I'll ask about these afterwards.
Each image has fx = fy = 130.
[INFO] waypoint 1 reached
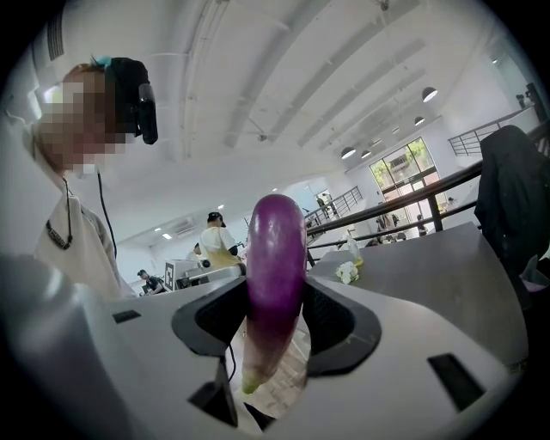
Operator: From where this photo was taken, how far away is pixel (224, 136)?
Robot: roughly 2.69 m
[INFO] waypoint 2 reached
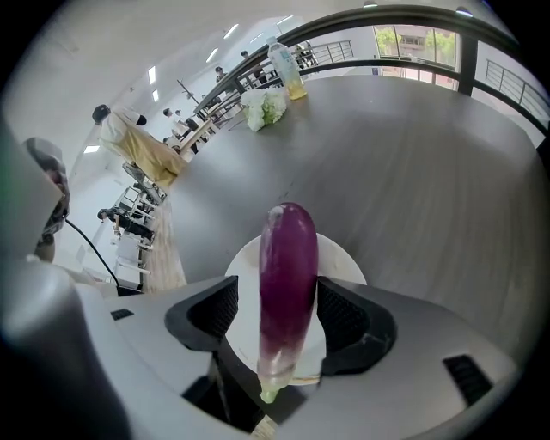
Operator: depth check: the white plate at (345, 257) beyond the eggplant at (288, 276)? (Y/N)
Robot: Y
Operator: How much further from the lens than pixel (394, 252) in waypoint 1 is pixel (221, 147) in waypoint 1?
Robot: roughly 2.31 m
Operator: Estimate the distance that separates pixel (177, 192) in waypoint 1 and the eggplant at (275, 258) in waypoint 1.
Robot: roughly 3.04 m
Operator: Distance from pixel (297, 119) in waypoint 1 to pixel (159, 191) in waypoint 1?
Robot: roughly 4.00 m
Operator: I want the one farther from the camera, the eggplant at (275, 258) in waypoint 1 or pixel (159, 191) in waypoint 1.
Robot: pixel (159, 191) in waypoint 1
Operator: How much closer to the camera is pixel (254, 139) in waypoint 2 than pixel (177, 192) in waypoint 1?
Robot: 1.98 m
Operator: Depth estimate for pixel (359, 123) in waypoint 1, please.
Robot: roughly 3.98 m
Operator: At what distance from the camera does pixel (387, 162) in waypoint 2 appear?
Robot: roughly 0.13 m
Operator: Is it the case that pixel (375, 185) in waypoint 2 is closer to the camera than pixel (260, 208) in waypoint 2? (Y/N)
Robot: Y
